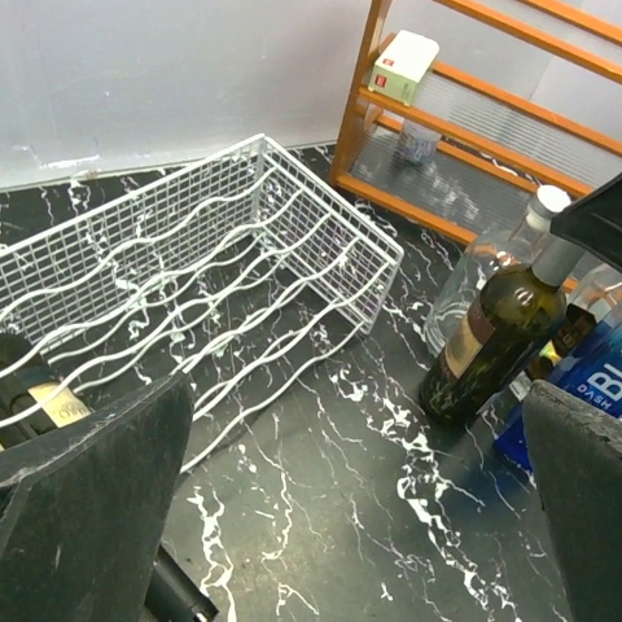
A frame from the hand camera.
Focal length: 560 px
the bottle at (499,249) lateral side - right
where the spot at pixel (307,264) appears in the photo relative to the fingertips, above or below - above
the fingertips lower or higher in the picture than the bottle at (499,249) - lower
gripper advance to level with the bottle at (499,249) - 32cm
